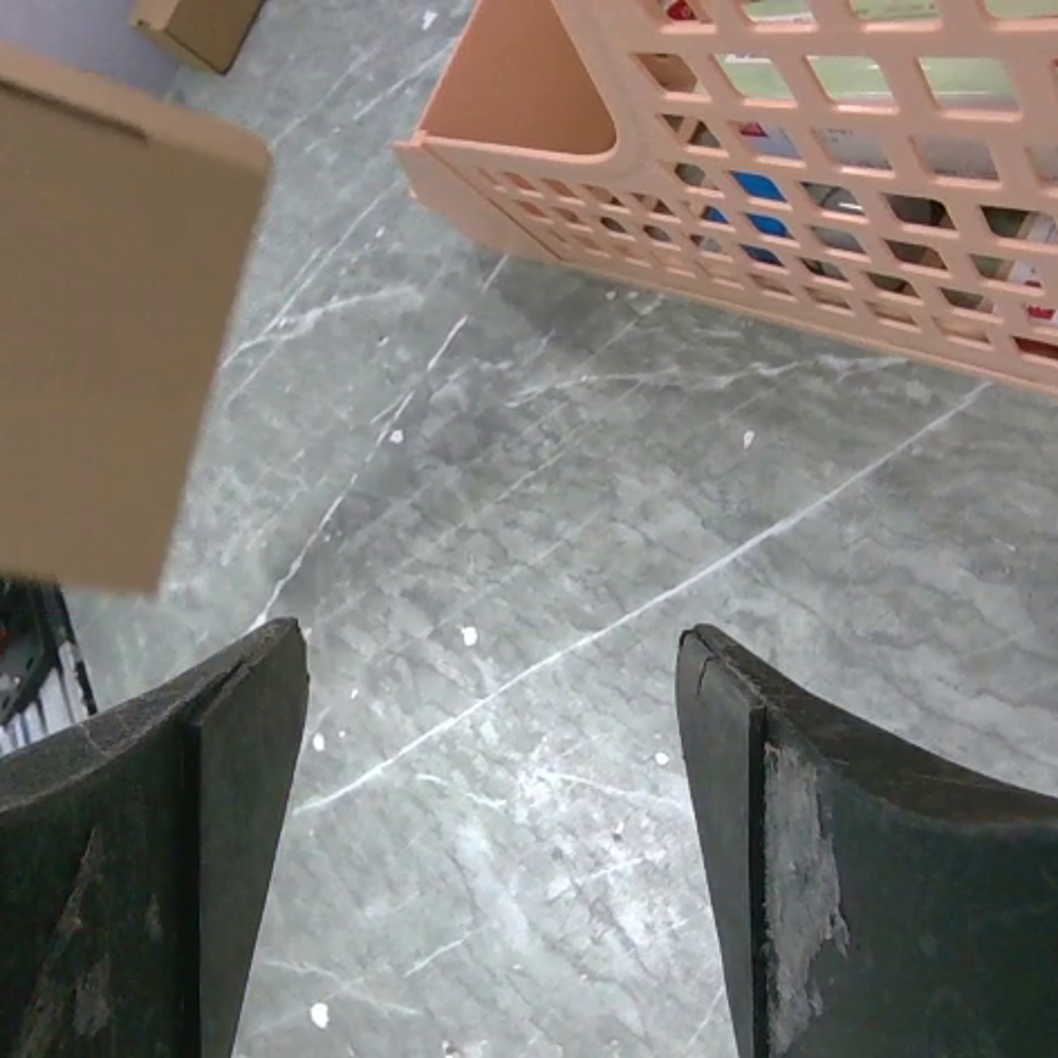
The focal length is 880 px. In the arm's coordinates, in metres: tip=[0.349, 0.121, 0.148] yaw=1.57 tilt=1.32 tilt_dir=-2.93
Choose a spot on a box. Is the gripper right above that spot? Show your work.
Box: pixel (7, 431)
Going straight down, the gripper lands at: (821, 727)
Gap right in the image ≈ -0.240 m
Gap up in the image ≈ 0.112 m
Image right, in the arm's axes = (cos(yaw), sin(yaw)) = (cos(1.57), sin(1.57)) = (0.001, 1.000)
Image up, in the arm's axes = (-sin(yaw), cos(yaw)) = (-1.000, 0.001)
Move = gap right × image right + gap up × image up = -0.240 × (0.001, 1.000) + 0.112 × (-1.000, 0.001) = (-0.112, -0.240) m
Target = tip + move = (0.349, 0.121) + (-0.112, -0.240) = (0.237, -0.119) m
Length of the move = √((-0.112)² + (-0.240)²) = 0.265 m
Lined up (within 0.02 m)? 0.265 ≥ 0.02, so no
